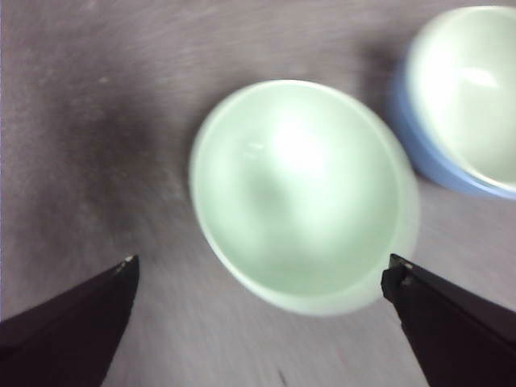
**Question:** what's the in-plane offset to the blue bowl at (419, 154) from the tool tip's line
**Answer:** 11.5 cm to the right, 0.4 cm up

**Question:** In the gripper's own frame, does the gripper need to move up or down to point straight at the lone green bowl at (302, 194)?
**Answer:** Down

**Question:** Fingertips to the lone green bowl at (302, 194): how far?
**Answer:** Around 13.9 cm

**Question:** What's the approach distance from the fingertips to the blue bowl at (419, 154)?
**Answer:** Around 15.0 cm

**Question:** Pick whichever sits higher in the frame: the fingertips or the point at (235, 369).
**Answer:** The fingertips

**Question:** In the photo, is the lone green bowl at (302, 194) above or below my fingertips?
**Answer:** Above

